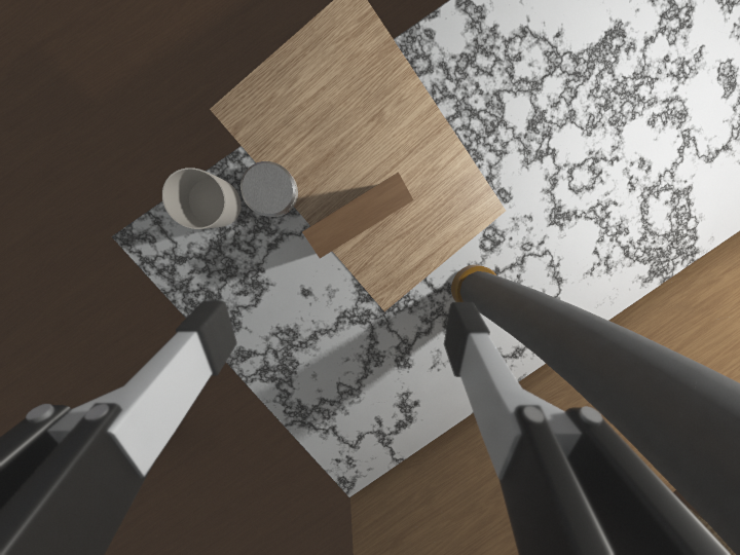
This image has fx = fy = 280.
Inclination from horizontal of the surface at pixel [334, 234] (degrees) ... 0
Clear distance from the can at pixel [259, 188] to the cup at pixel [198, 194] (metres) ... 0.012
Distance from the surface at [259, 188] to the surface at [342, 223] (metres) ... 0.157
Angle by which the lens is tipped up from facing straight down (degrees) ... 13
